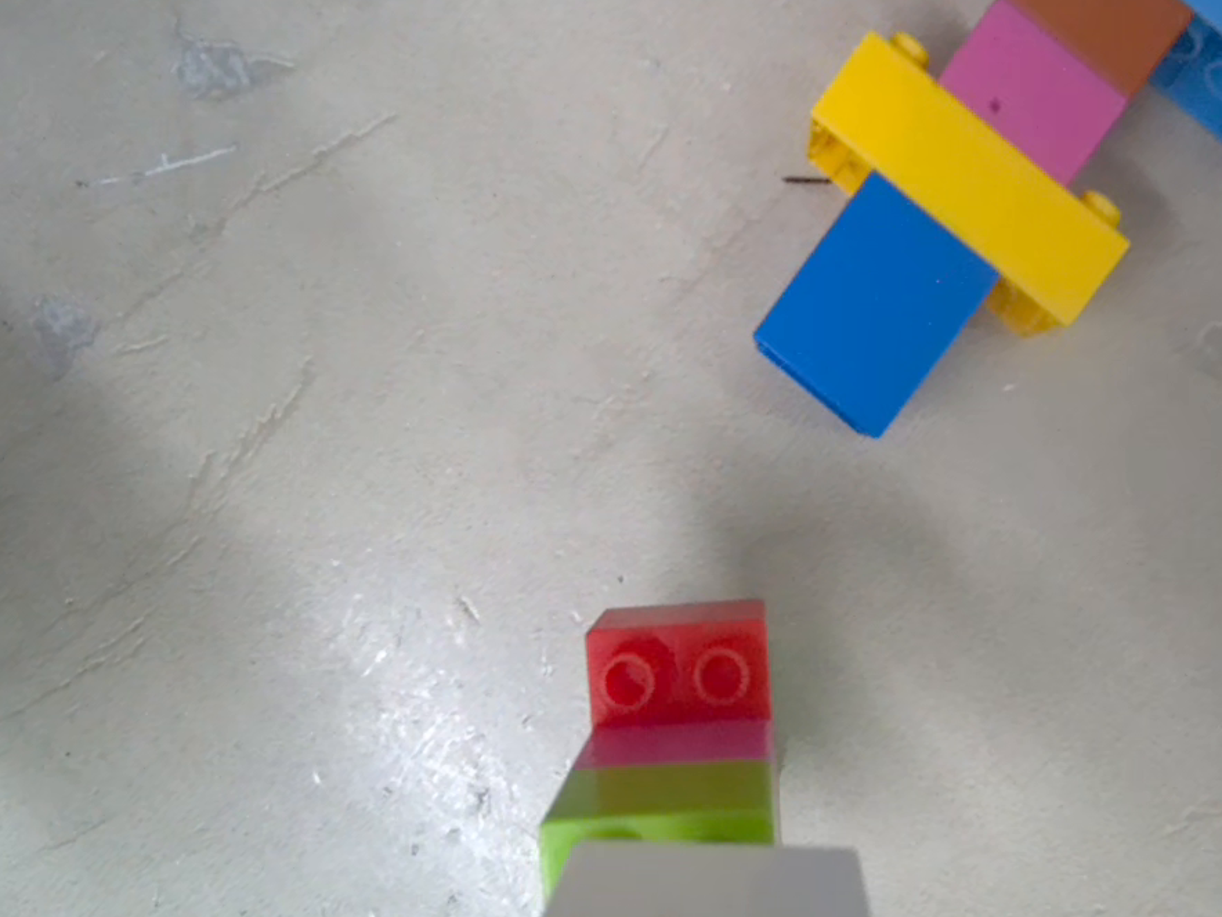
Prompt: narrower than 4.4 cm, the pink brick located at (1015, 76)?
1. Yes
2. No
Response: 1.

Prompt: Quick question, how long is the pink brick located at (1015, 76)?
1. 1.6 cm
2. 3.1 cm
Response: 2.

